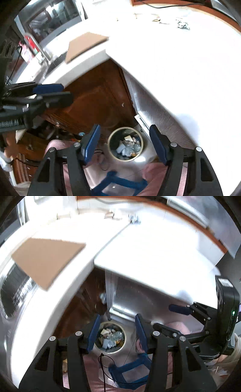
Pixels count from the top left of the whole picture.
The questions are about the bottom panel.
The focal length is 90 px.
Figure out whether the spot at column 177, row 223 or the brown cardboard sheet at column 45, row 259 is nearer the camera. brown cardboard sheet at column 45, row 259
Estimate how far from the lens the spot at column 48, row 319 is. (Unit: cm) 12.9
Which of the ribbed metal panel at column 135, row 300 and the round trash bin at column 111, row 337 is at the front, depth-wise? ribbed metal panel
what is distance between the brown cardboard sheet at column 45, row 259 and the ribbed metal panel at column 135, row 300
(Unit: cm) 34.3
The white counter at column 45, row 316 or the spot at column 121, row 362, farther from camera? spot at column 121, row 362
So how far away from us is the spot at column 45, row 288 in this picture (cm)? 14.9
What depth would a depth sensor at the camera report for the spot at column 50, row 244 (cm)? 22.9
